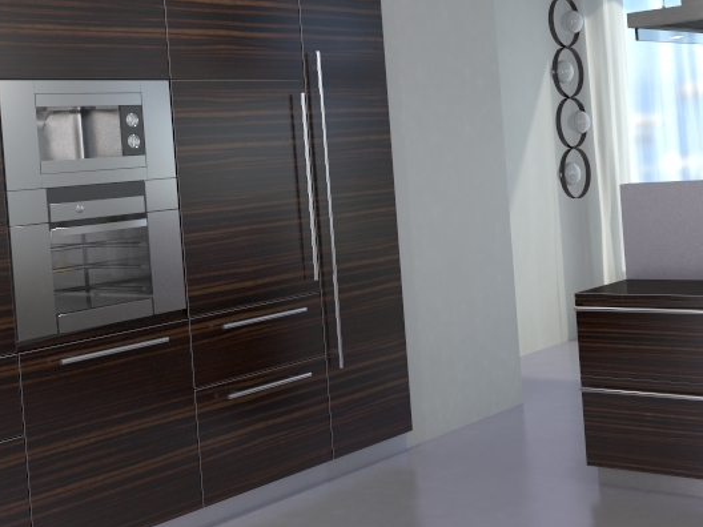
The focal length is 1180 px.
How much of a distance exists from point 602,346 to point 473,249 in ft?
5.38

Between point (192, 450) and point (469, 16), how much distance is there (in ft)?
9.75

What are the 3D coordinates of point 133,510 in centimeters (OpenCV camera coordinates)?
(-85, 97, 483)

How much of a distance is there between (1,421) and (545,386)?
3.88 metres

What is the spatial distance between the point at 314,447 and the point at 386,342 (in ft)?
2.25

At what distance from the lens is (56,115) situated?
485cm

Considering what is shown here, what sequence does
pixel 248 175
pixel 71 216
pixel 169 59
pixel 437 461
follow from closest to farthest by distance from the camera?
1. pixel 71 216
2. pixel 169 59
3. pixel 248 175
4. pixel 437 461

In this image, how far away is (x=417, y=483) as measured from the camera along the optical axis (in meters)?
5.52

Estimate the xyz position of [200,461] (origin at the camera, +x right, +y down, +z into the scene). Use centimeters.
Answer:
(-63, 82, 508)

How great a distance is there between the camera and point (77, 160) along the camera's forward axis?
4.61 m

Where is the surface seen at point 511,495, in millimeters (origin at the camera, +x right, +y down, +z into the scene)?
(702, 1009, 5201)

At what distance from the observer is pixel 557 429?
6.29 m

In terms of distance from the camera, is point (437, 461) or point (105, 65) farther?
point (437, 461)

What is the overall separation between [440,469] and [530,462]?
0.43 meters

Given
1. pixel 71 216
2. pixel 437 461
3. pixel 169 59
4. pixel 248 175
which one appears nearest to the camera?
pixel 71 216

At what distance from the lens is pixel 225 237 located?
5173 mm

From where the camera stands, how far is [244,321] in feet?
17.0

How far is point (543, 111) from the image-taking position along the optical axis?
874 cm

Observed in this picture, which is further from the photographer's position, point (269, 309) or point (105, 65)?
point (269, 309)

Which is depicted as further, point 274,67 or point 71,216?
point 274,67

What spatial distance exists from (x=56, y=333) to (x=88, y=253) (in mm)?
328

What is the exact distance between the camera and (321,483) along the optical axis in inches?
223

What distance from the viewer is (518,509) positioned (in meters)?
5.00
